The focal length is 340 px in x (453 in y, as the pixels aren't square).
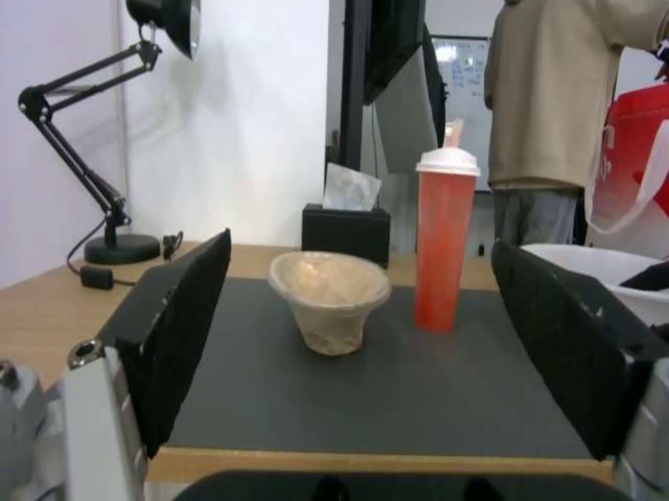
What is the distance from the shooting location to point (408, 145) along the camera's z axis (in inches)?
79.16

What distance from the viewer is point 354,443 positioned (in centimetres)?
29.6

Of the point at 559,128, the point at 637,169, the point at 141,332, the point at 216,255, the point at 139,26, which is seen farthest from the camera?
the point at 559,128

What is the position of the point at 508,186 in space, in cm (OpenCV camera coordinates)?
(69.9, -19.3, 133.2)

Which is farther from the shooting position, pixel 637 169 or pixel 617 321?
pixel 637 169

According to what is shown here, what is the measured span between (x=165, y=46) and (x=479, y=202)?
8.567ft

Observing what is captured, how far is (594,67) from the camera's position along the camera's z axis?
110.8 centimetres

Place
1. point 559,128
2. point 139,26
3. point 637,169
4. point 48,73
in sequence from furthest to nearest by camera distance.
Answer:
point 559,128
point 48,73
point 139,26
point 637,169

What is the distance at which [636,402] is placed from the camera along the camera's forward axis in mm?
75

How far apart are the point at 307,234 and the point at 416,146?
1383 mm

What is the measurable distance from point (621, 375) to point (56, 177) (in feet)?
3.70

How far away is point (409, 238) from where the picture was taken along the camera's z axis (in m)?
3.06

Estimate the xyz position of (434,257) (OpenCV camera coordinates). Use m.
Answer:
(0.141, 0.007, 0.467)

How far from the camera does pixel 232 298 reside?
1.842 feet

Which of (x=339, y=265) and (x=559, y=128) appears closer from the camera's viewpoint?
(x=339, y=265)

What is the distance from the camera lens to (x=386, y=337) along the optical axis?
46.5 centimetres

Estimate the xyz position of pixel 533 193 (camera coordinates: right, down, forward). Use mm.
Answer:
(753, -164, 1253)

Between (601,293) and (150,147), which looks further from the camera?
(150,147)

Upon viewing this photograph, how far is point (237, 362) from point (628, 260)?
569 millimetres

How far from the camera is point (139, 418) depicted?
7.9 cm

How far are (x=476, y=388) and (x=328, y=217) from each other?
17.85 inches

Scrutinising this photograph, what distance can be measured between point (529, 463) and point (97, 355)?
0.33 meters

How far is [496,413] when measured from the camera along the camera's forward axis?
336mm
